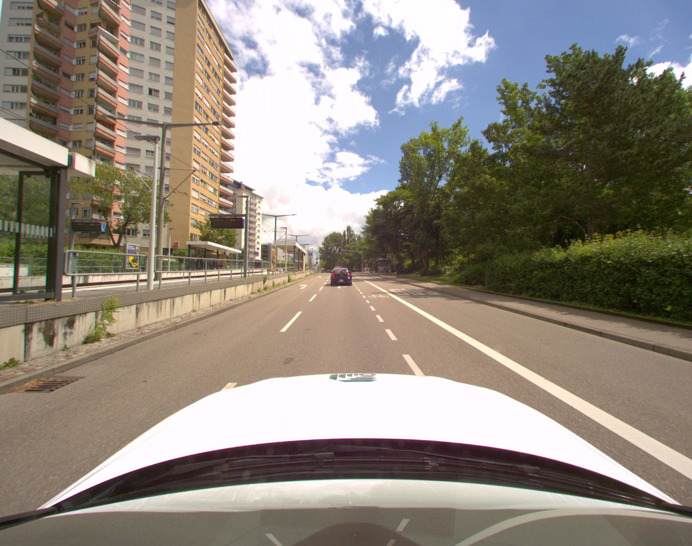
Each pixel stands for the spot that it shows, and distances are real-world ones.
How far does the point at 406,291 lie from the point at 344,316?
8804 millimetres

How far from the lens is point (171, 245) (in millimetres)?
50507

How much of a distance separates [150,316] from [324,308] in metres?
5.20

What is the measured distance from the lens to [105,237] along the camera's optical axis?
45772 millimetres

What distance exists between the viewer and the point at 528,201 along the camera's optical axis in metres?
13.9

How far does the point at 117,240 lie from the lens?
47.3 metres

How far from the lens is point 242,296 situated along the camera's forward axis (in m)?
13.3

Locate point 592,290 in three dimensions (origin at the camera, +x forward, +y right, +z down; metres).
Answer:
(8.69, 7.57, 0.51)

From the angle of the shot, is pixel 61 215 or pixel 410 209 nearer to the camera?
pixel 61 215

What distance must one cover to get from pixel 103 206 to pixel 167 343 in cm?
4483

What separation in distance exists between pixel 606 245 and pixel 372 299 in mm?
8280

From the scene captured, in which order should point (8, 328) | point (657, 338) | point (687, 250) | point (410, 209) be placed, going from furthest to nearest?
point (410, 209), point (687, 250), point (657, 338), point (8, 328)

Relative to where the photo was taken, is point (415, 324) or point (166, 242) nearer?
point (415, 324)

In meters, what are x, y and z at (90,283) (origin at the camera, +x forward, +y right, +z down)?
(15.59, -13.82, 0.55)

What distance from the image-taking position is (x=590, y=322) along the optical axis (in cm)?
676

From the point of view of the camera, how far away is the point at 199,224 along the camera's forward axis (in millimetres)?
50011

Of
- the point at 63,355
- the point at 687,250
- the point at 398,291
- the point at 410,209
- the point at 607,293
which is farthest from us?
the point at 410,209

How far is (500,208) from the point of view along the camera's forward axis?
14.9 m

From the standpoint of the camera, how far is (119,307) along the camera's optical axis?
6.21 meters

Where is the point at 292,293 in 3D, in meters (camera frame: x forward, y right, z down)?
(16.58, -3.08, 1.17)

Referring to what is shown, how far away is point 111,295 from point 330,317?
5297mm

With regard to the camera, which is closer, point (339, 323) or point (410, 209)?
point (339, 323)

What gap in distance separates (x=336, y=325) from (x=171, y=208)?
54466mm
